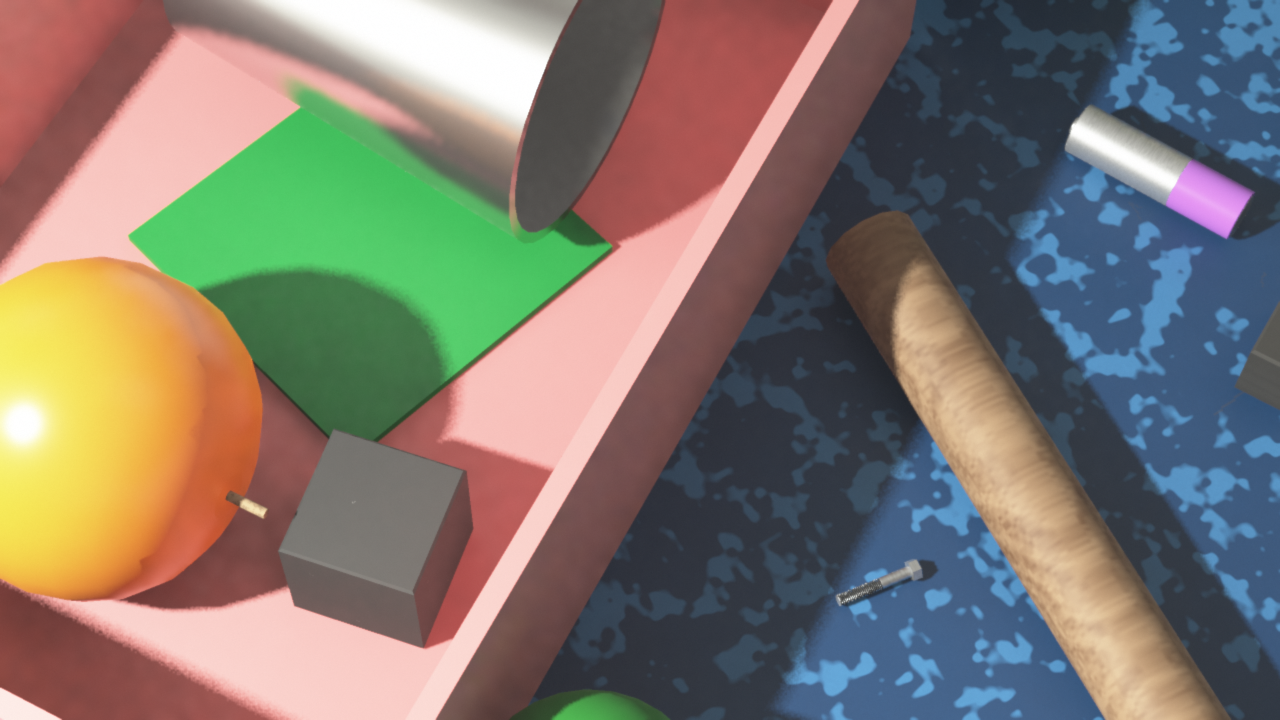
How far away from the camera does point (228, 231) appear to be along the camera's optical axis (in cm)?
65.0

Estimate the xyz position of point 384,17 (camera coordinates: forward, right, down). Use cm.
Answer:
(59.6, -6.2, -8.3)

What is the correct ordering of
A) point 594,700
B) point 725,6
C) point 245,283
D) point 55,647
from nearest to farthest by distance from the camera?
point 594,700
point 55,647
point 245,283
point 725,6

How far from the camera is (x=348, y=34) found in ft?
1.973

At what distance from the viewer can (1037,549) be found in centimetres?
59.0

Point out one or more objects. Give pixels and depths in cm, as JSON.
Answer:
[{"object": "tile", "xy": [355, 273], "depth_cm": 64.4}, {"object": "cube", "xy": [377, 538], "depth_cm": 57.4}]

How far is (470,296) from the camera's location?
0.641 m

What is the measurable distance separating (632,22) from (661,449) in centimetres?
12.1

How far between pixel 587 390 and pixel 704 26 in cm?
11.9

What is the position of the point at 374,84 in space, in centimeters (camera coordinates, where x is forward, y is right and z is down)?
(60.3, -6.5, -6.7)

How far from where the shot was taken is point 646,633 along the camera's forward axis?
60.2cm

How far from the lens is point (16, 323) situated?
0.549m

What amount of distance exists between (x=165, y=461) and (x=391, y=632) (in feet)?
0.256

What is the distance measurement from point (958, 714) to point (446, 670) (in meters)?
0.141

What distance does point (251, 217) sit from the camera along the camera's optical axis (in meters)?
0.652

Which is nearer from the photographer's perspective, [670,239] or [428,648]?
[428,648]

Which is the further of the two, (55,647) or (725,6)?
(725,6)

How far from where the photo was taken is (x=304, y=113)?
668 millimetres
